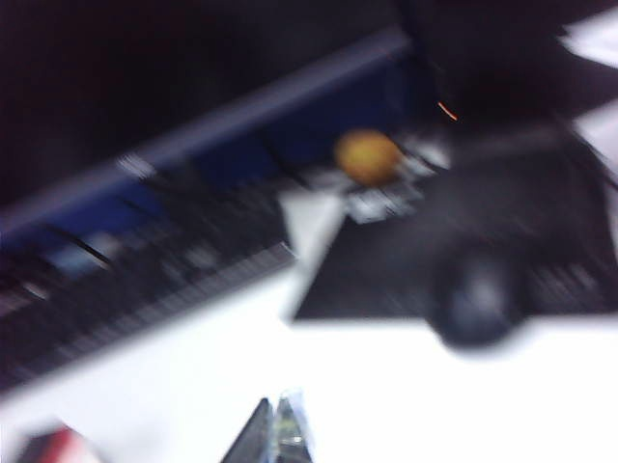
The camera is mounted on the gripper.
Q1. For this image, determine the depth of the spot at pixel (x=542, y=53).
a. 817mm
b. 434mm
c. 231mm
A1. b

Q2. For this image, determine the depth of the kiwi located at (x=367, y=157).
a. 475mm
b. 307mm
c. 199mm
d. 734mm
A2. a

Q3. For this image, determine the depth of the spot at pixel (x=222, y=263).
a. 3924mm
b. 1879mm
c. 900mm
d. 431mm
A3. d

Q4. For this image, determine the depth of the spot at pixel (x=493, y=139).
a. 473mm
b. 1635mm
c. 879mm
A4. a

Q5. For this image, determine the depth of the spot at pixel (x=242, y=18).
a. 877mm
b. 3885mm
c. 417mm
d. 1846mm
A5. c

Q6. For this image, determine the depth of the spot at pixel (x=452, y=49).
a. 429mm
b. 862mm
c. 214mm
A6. a

